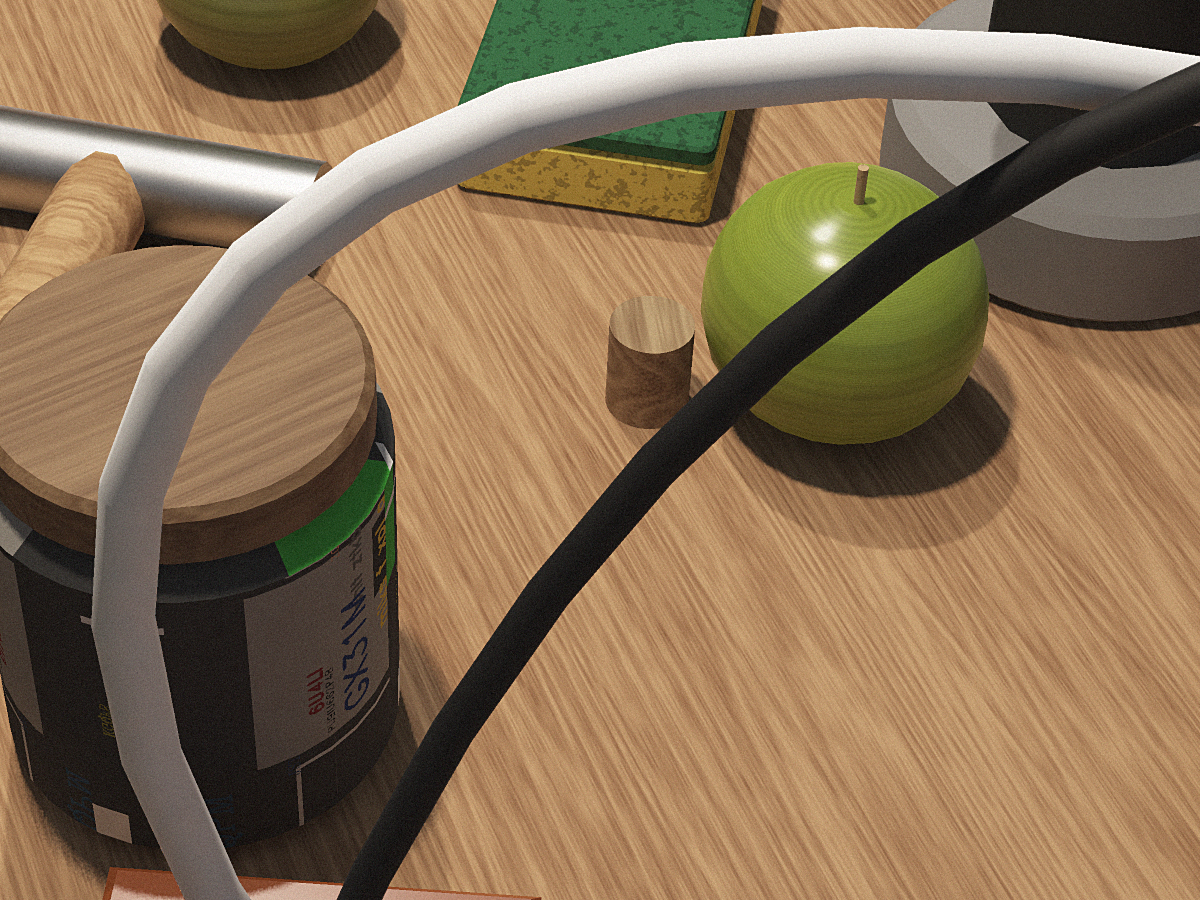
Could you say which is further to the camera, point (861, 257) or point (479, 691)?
point (479, 691)

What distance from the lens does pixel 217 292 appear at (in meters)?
0.36

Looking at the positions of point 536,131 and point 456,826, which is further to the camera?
point 456,826

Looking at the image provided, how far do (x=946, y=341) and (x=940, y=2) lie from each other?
7.97 inches

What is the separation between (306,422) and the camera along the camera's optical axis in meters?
0.50

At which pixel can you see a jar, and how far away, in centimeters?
(233, 549), 49.4 centimeters

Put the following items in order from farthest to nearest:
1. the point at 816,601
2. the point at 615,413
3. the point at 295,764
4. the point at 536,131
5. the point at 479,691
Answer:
1. the point at 615,413
2. the point at 816,601
3. the point at 295,764
4. the point at 479,691
5. the point at 536,131

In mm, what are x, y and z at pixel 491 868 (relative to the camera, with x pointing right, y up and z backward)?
(-23, -88, -557)

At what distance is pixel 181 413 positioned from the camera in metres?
0.37

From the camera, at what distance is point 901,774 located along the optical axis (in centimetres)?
57.9

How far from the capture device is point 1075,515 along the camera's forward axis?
2.090ft

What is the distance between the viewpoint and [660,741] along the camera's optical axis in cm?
58.3

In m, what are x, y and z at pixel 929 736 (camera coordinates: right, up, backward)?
(0.073, -0.064, -0.587)

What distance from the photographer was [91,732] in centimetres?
52.8

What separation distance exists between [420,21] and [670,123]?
0.11 meters

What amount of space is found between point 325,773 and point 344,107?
0.25 m

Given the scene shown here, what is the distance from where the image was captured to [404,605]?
608 mm

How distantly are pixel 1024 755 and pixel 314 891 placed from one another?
0.552 feet
